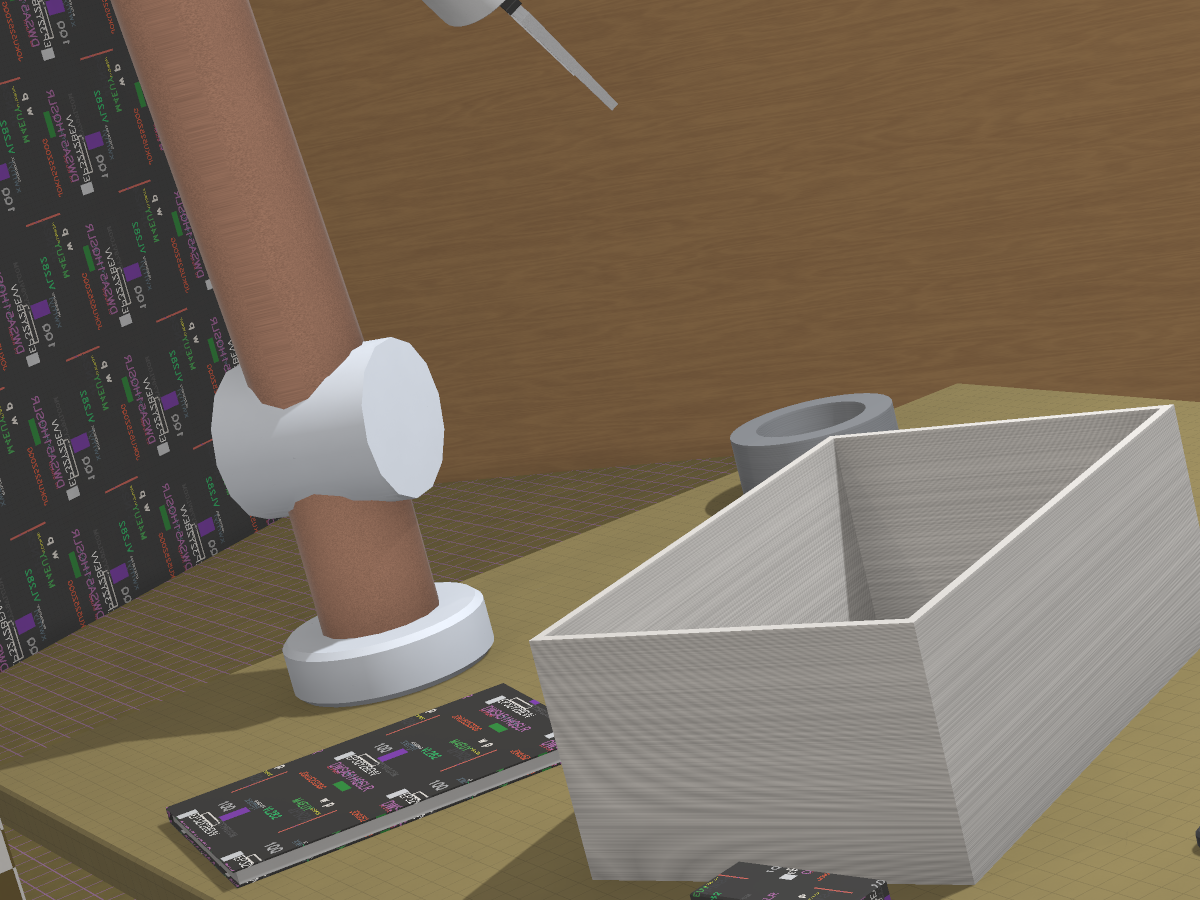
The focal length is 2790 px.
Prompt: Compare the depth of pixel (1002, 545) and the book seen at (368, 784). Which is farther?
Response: The book seen at (368, 784)

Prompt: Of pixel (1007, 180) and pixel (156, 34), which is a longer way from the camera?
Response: Pixel (1007, 180)

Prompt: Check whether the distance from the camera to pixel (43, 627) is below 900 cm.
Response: Yes

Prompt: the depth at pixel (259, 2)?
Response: 558 cm

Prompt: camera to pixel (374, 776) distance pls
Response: 150 cm

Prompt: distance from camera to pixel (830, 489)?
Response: 150 cm

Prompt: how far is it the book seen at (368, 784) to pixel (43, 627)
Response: 383 cm

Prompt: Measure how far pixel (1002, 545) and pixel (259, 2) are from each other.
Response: 453 cm

